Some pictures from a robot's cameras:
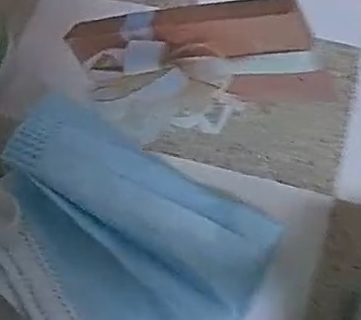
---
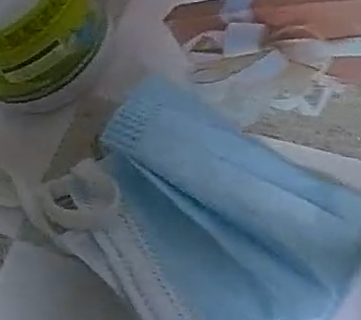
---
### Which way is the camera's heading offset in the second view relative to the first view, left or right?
Left

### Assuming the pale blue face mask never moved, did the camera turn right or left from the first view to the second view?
Left

